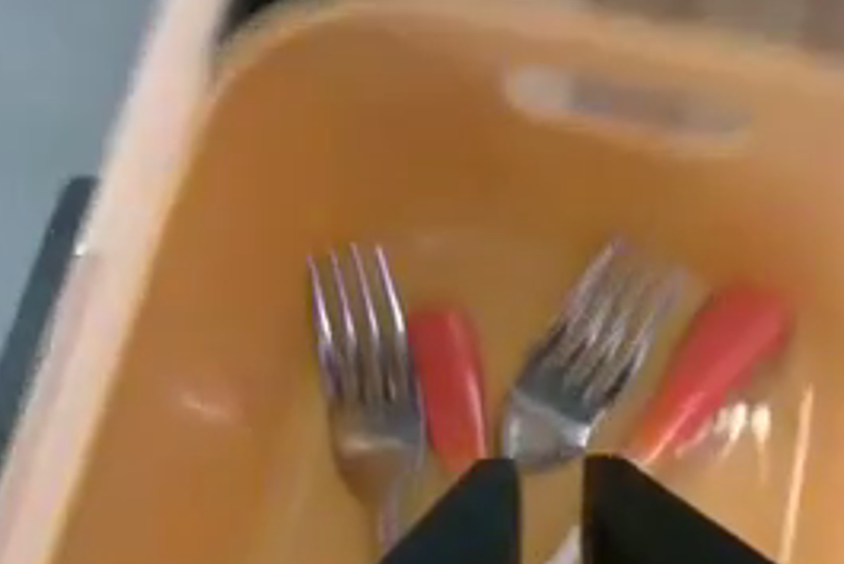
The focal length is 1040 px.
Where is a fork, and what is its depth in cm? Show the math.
Position in the image: (355, 301)
Opposite edges: (331, 405), (418, 389)
Size in the image = √((418 − 331)² + (405 − 389)²) = 88 px
Actual size ≈ 2.0 cm
Distance = focal length × actual size ÷ size in the image = 1040 × 2.0 ÷ 88 = 23.6 cm
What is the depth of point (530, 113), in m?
0.197
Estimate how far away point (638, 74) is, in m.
0.185
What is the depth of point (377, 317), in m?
0.231
